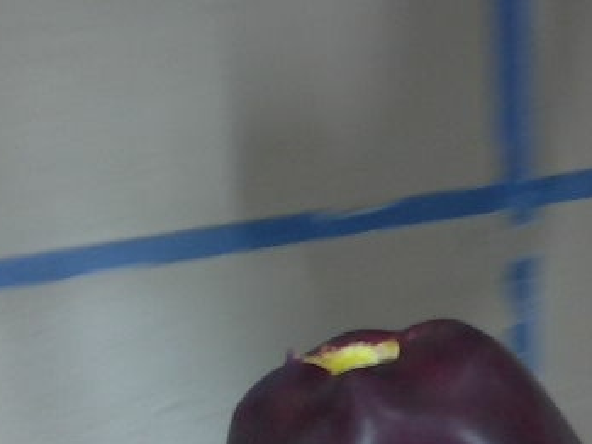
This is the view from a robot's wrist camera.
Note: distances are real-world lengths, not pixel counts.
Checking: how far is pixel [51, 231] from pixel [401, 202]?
Best guess: 4.3in.
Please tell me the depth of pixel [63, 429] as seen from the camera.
About 10.4in from the camera.
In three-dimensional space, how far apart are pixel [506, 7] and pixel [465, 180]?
Best guess: 2.2in.
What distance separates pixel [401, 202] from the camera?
9.9in, roughly.
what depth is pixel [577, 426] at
Estimated at 10.9in.
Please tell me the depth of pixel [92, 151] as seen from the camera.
Depth: 9.6in.
